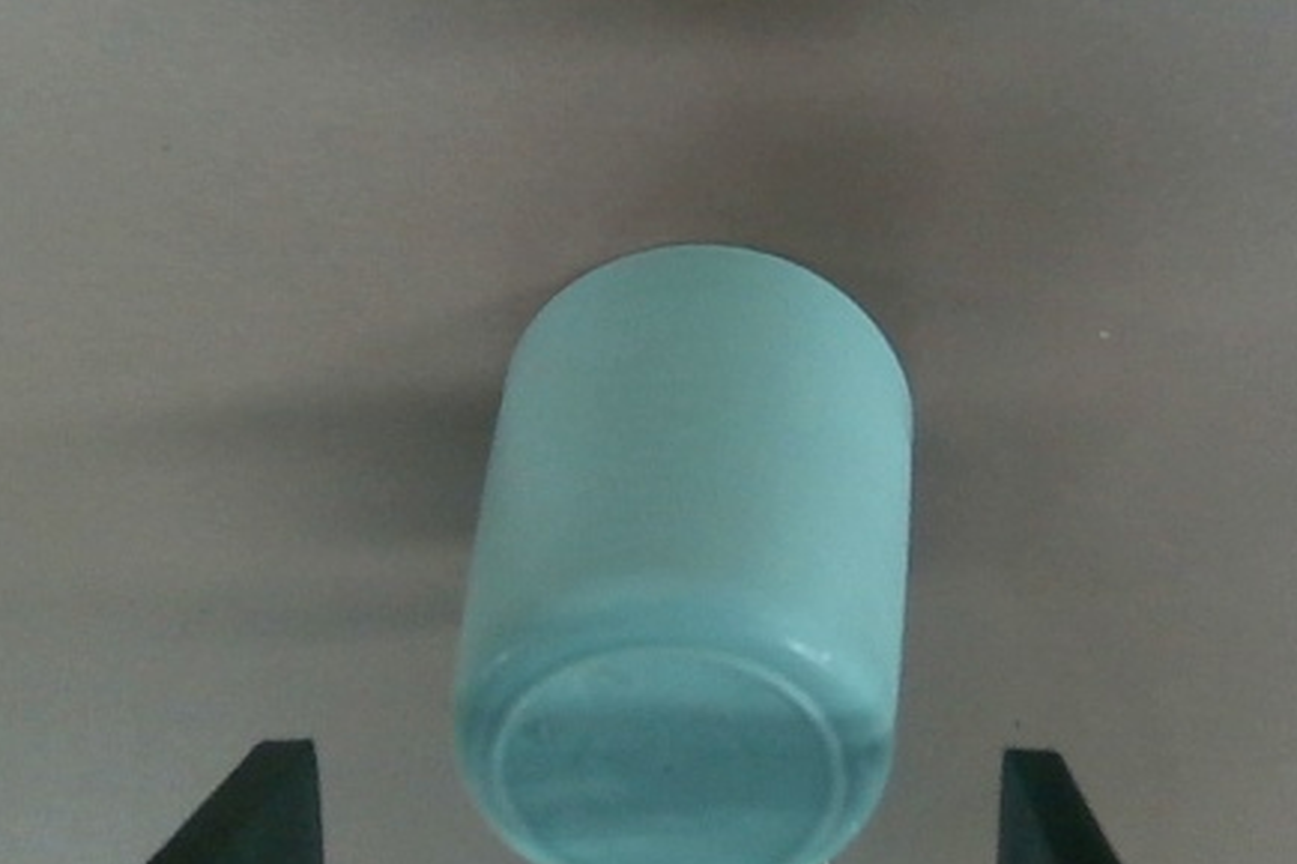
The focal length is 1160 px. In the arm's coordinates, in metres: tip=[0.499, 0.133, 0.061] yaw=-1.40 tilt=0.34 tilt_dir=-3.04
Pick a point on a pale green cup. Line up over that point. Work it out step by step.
Pale green cup: pixel (685, 572)
Spot straight below the gripper: (672, 775)
Offset right in the picture ≈ 0.005 m
Offset up in the picture ≈ 0.044 m
Picture right, in the arm's axes = (cos(yaw), sin(yaw)) = (cos(-1.40), sin(-1.40)) = (0.170, -0.985)
Picture up, in the arm's axes = (-sin(yaw), cos(yaw)) = (0.985, 0.170)
Move = offset right × picture right + offset up × picture up = 0.005 × (0.170, -0.985) + 0.044 × (0.985, 0.170) = (0.044, 0.003) m
New position = tip + move = (0.499, 0.133) + (0.044, 0.003) = (0.543, 0.136) m
Length of the move = √(0.044² + 0.003²) = 0.044 m
Lined up already (within 0.02 m)? 0.044 ≥ 0.02, so no
